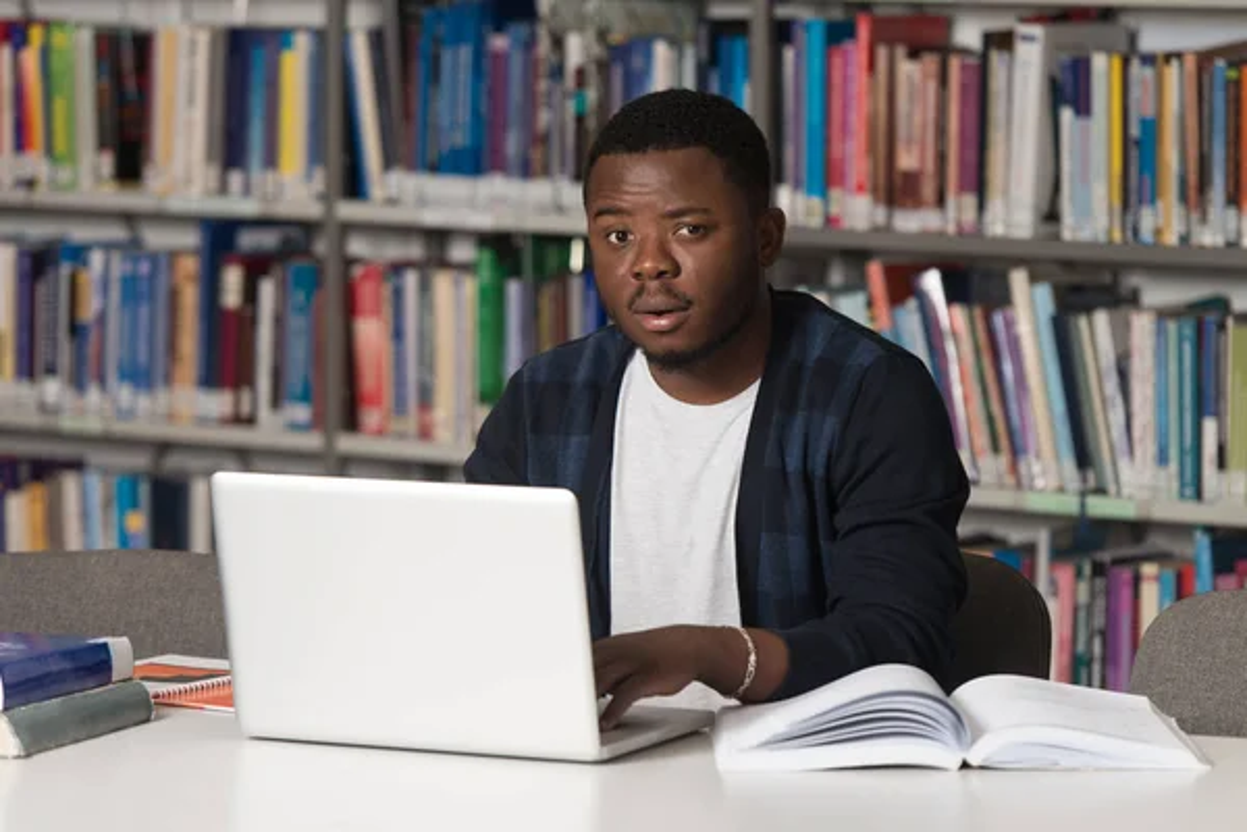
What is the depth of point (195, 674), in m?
3.457
